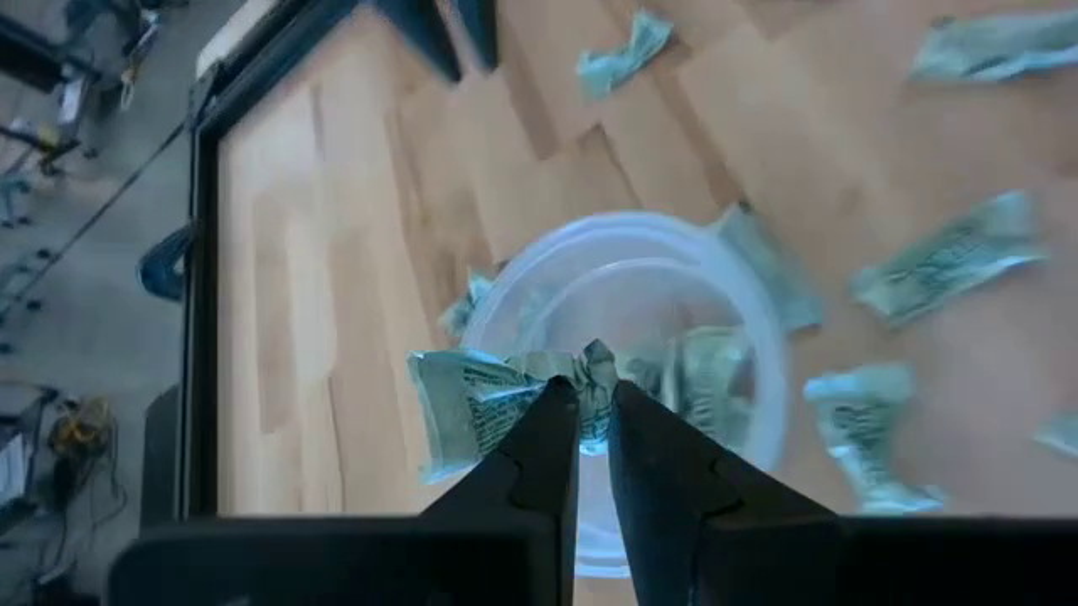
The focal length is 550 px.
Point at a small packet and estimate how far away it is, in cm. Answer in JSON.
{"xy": [738, 228], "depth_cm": 23.1}
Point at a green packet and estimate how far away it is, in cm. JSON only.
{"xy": [986, 243], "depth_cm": 18.2}
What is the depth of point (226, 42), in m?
0.569
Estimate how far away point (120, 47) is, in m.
3.333
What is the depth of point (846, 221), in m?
0.214
